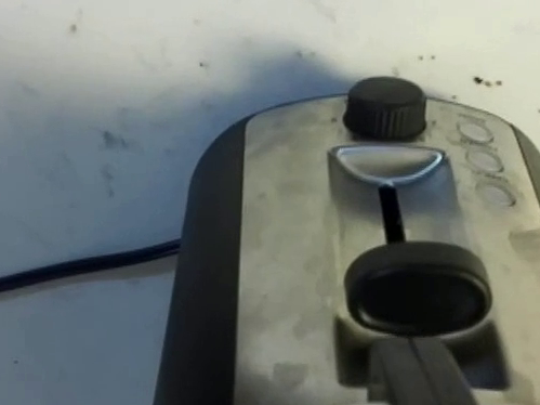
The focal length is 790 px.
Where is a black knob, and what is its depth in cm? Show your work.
Location: (384, 110)
Opposite edges: (345, 108), (425, 108)
Size in pixels = 425 - 345 = 80 px
True size: about 2.7 cm
Depth = focal length * true size / size in pixels = 790 * 2.7 / 80 = 26.7 cm
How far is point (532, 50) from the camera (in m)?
0.304
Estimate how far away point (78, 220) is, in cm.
35.9
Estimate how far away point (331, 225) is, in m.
0.240
